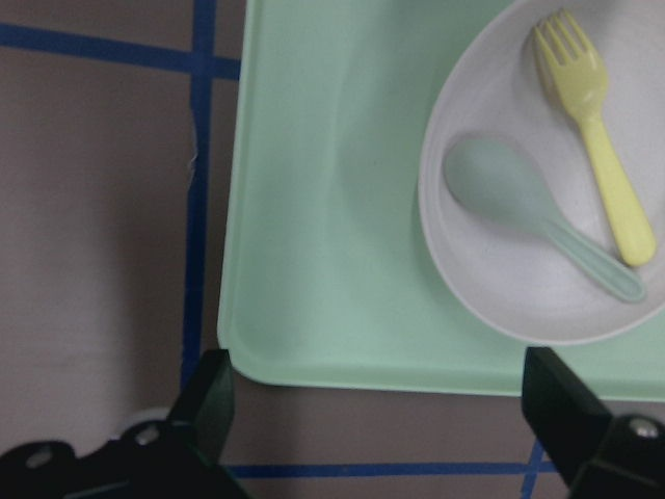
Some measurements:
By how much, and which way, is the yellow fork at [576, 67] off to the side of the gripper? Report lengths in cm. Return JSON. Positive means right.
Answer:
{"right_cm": 10.6}
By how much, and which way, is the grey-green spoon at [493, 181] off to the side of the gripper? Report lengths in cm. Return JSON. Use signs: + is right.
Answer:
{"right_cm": 6.5}
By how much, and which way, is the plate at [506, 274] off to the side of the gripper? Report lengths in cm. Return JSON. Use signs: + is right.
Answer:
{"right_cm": 8.4}
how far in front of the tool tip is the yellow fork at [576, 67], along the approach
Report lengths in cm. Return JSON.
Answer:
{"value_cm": 11.5}
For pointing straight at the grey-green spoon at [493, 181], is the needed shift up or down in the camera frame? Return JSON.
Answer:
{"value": "up"}
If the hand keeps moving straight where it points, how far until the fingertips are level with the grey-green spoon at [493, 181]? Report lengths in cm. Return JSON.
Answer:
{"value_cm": 10.7}
